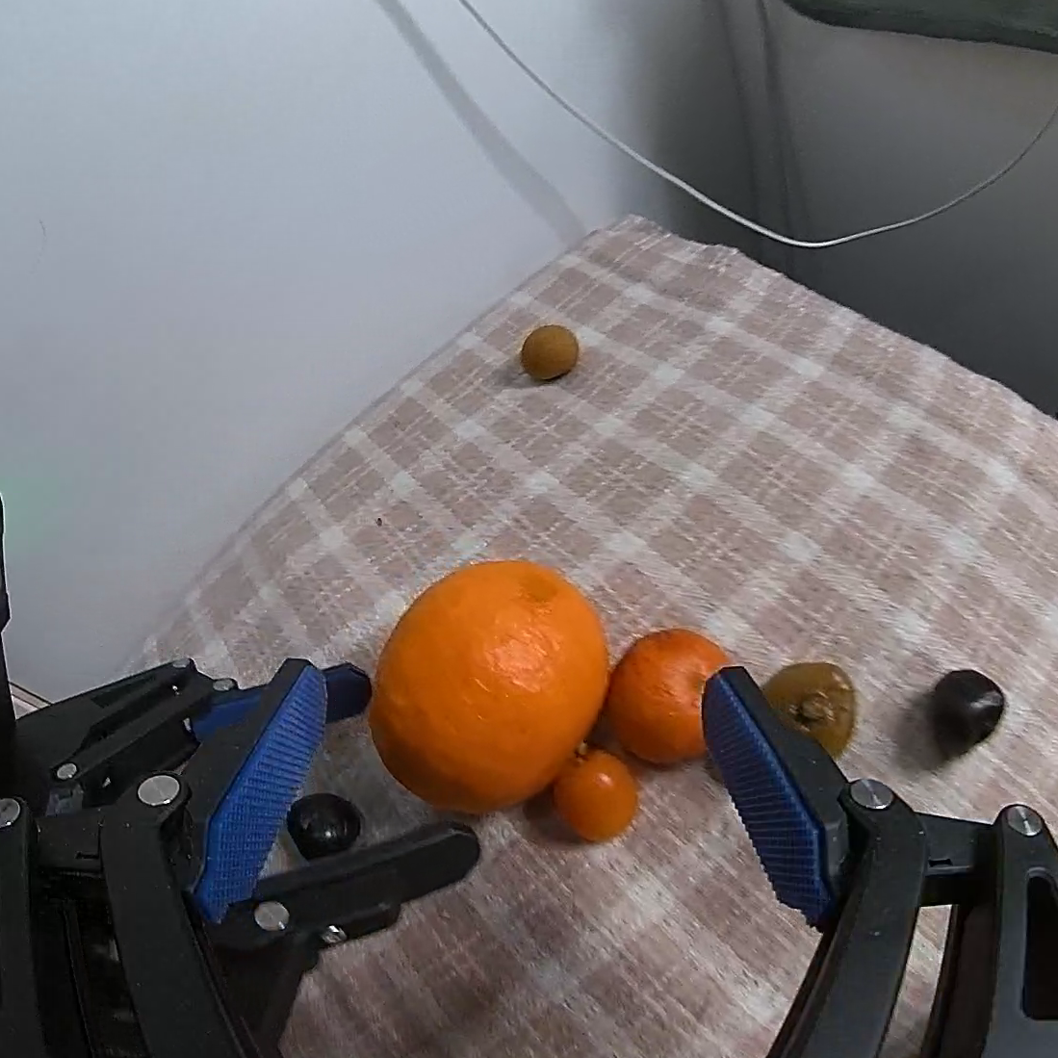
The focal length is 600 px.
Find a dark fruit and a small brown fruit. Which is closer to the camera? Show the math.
Dark fruit: pixel (321, 822), depth ≈ 16.8 cm
Small brown fruit: pixel (551, 348), depth ≈ 26.2 cm
Comparison: 16.8 < 26.2
Closer: dark fruit
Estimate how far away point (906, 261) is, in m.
0.314
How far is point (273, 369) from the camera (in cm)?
26.4
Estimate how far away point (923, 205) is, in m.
0.271
